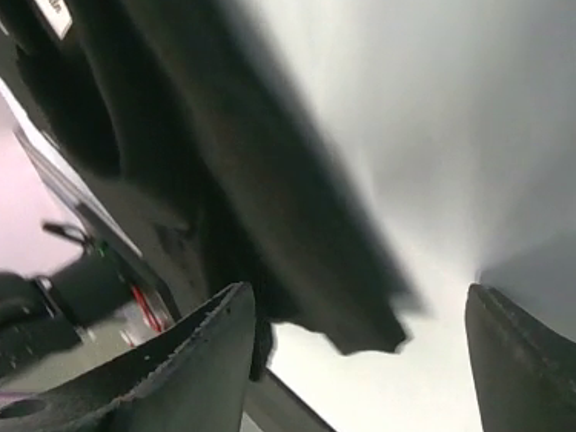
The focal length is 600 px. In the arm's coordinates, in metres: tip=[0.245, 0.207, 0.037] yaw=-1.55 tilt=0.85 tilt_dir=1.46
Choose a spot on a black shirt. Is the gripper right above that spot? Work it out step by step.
Black shirt: at (158, 143)
Where the gripper would land: (432, 233)
Gap right in the image: about -0.096 m
Gap up in the image: about -0.008 m, ignoring height (the point only appears above the landing spot because of the viewpoint)
Image right, in the arm's axes = (cos(yaw), sin(yaw)) = (cos(-1.55), sin(-1.55)) = (0.021, -1.000)
Image up, in the arm's axes = (-sin(yaw), cos(yaw)) = (1.000, 0.021)
Move = gap right * image right + gap up * image up = -0.096 * (0.021, -1.000) + (-0.008) * (1.000, 0.021) = (-0.010, 0.096) m
Target = tip + move = (0.245, 0.207) + (-0.010, 0.096) = (0.235, 0.303) m
Length of the move = sqrt((-0.010)^2 + 0.096^2) = 0.097 m
Lined up (within 0.02 m)? 0.097 >= 0.02, so no
